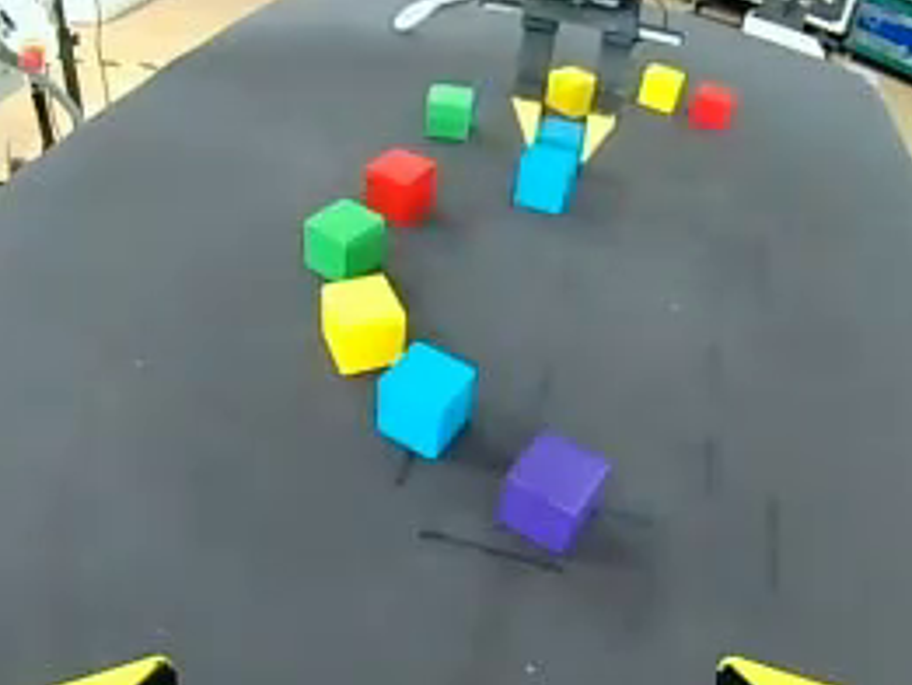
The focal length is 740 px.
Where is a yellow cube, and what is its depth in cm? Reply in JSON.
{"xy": [361, 316], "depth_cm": 31.8}
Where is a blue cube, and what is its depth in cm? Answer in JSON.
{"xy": [424, 403], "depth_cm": 29.4}
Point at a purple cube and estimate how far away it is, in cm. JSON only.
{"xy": [557, 480], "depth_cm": 27.0}
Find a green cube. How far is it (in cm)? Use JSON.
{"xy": [347, 235], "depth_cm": 36.0}
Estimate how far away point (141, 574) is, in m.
0.257
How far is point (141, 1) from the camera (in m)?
2.552
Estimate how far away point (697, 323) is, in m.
0.384
